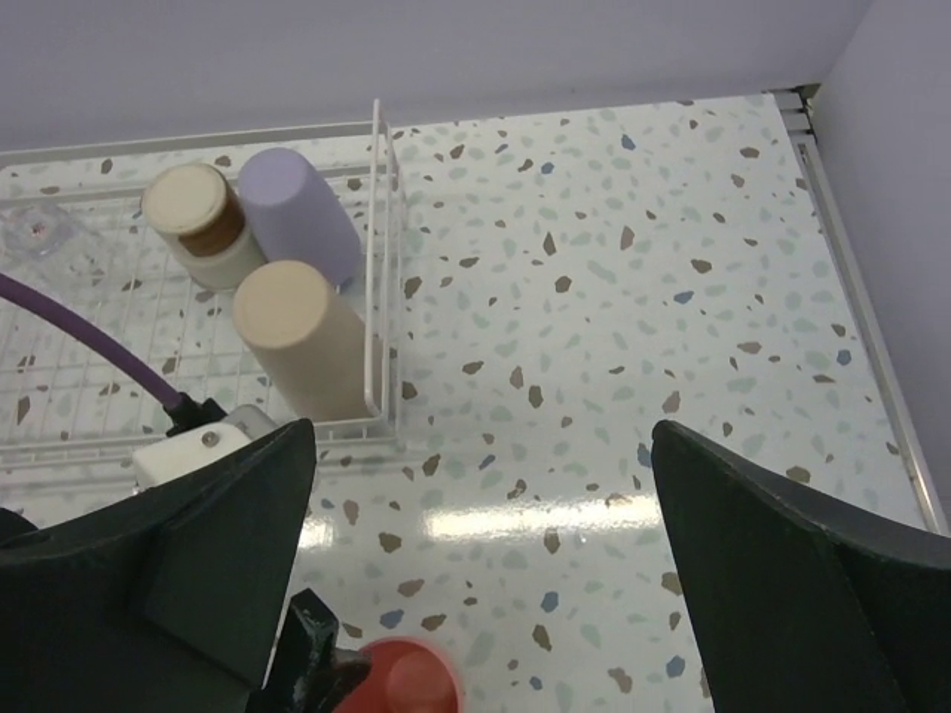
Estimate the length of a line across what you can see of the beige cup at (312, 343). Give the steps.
Real size ~ 6.7 cm
Opposite edges: (269, 375), (355, 313)
Size in pixels = sqrt((355 - 269)**2 + (375 - 313)**2) = 106 px
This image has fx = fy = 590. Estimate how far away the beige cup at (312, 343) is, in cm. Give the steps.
Distance from the camera = focal length * real size / size in pixels = 590 * 6.7 / 106 = 37.3 cm
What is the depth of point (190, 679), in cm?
9.0
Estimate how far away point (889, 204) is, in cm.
53.6
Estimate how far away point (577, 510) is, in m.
0.468
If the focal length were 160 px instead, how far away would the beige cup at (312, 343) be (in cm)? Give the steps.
Distance from the camera = focal length * real size / size in pixels = 160 * 6.7 / 106 = 10.1 cm
